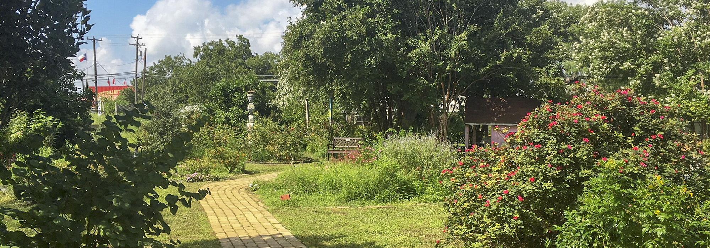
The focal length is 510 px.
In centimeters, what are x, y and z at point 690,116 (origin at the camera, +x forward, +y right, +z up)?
(1725, 1146, 27)

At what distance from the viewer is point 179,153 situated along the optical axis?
3230mm

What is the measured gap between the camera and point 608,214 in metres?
3.99

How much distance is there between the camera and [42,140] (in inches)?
120

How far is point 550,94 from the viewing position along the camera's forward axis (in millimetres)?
18156

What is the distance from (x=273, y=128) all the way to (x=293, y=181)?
7993mm

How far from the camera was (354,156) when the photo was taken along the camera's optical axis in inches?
502

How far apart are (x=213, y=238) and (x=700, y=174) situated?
214 inches

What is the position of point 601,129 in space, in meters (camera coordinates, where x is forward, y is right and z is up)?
(5.10, 2.49, -0.06)

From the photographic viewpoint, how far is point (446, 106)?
18.7 m

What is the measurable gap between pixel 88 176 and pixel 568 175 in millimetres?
4136

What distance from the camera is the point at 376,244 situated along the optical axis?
19.5 ft

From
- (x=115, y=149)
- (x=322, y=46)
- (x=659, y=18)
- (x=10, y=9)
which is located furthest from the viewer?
(x=659, y=18)

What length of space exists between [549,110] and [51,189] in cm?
463

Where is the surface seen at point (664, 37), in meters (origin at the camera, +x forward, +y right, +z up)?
(18.30, 11.22, 3.14)

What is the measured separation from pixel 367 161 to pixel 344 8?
869 cm

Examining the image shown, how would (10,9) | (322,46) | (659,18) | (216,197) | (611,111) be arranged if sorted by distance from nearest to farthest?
1. (10,9)
2. (611,111)
3. (216,197)
4. (322,46)
5. (659,18)

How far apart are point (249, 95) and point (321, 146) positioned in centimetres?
399

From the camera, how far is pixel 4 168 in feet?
9.53

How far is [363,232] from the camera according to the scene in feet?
21.9

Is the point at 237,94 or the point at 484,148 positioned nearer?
the point at 484,148

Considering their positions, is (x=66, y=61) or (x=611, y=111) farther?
(x=611, y=111)

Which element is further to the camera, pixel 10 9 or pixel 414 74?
pixel 414 74
